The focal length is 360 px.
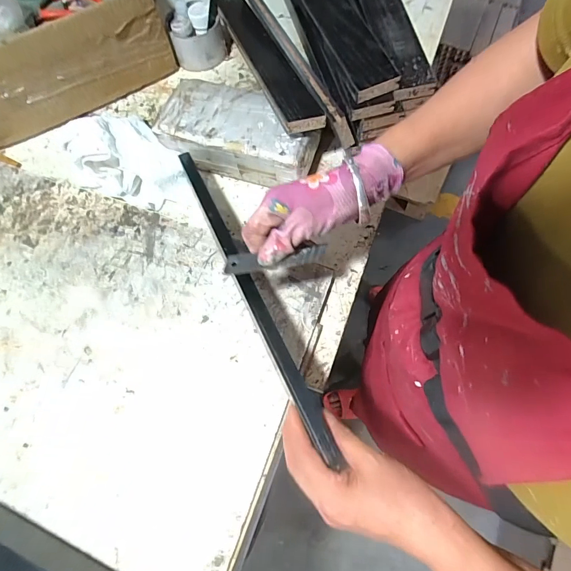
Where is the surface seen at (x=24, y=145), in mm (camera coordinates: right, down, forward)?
(-404, -217, 552)

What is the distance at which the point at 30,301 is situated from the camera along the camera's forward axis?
1.442 ft

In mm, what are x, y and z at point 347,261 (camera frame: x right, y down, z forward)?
(77, -30, 446)

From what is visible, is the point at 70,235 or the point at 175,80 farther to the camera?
the point at 175,80

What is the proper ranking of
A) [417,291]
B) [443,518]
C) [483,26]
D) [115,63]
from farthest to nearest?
[483,26], [115,63], [417,291], [443,518]

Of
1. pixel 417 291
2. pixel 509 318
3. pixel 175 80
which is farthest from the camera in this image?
pixel 175 80

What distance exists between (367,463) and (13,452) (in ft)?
1.21

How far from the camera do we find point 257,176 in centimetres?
47.7

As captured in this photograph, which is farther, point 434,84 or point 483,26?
point 483,26

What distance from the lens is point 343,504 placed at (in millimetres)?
256

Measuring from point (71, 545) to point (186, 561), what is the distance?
0.371ft

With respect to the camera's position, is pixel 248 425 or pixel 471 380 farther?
pixel 248 425

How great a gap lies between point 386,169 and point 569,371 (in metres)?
0.21

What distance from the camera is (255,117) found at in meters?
0.46

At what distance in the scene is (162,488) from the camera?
360 millimetres

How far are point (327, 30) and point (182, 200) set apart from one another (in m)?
0.27

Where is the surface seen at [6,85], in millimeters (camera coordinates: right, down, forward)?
(-390, -278, 496)

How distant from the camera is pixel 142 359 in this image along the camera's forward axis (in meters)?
0.41

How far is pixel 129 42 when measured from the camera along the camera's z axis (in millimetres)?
514

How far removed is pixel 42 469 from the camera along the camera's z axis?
0.37 metres

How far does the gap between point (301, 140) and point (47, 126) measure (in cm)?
40.9

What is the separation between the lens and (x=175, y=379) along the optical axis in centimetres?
39.7

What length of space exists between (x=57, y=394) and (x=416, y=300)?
0.40 m
